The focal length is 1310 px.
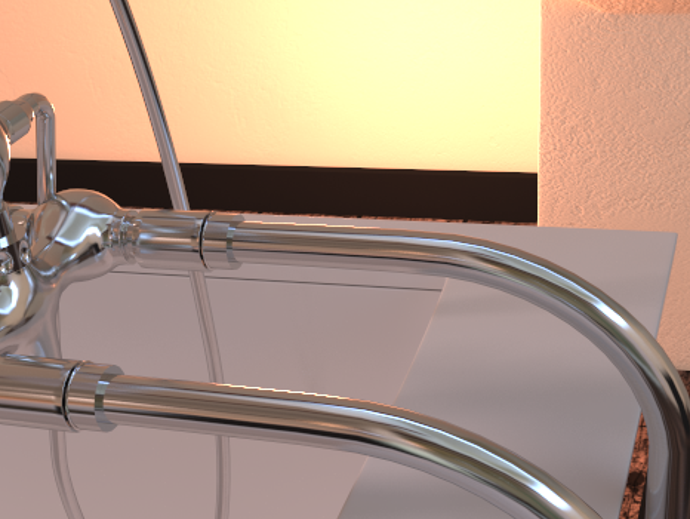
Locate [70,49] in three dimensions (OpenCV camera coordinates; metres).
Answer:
(-0.56, -0.43, 2.70)

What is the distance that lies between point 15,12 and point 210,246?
218 centimetres

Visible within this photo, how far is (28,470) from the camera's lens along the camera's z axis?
3.80 ft

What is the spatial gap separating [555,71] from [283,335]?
984mm

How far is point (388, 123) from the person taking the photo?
102 inches

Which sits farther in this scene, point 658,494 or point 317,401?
point 658,494

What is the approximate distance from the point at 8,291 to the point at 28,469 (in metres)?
0.59

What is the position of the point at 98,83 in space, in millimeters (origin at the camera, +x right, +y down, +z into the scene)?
(-509, -361, 2726)

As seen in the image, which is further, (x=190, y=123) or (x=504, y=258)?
(x=190, y=123)

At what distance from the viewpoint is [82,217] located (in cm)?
67

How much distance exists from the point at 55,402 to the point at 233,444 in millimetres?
556

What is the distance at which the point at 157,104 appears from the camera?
30.7 inches

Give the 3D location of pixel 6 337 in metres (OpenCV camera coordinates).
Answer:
(-0.16, 0.04, 0.60)

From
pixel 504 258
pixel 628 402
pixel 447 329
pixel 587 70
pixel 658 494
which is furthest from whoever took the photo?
pixel 587 70

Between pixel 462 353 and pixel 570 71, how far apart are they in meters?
1.10

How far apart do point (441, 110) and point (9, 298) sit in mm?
1996

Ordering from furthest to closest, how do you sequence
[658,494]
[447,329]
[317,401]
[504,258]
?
[447,329], [658,494], [504,258], [317,401]

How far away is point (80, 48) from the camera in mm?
2694

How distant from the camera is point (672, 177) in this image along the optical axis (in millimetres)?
1913

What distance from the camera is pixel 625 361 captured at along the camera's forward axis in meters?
0.64

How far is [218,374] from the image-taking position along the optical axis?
2.97 ft

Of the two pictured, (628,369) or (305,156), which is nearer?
(628,369)

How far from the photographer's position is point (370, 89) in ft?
8.44
